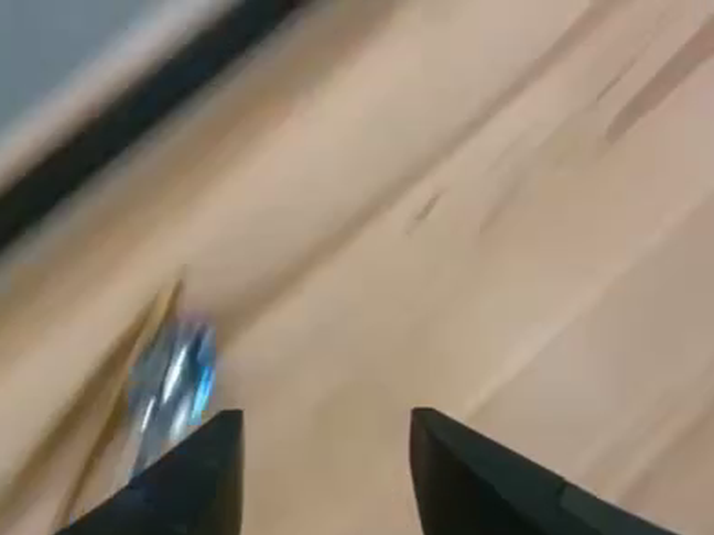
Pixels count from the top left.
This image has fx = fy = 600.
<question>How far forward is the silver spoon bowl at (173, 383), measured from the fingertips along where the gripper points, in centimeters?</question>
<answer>The silver spoon bowl at (173, 383): 12.2 centimeters.</answer>
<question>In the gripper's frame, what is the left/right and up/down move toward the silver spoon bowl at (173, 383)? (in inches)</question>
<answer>Move the gripper 2.1 inches left and 1.8 inches down.</answer>
